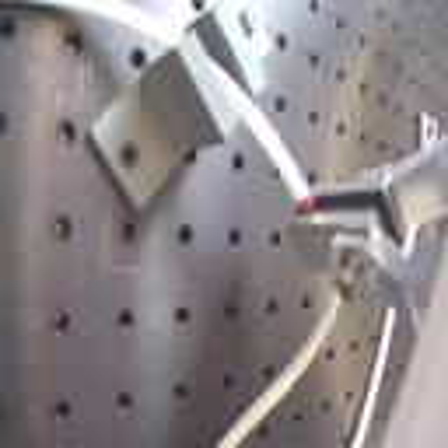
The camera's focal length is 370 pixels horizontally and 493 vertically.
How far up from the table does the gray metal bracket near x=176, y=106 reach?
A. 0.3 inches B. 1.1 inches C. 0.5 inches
B
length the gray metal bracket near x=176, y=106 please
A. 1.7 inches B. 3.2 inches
A
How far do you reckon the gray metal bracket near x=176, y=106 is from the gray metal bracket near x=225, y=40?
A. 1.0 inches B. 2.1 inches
A
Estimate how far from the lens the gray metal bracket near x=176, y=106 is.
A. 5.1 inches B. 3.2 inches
A
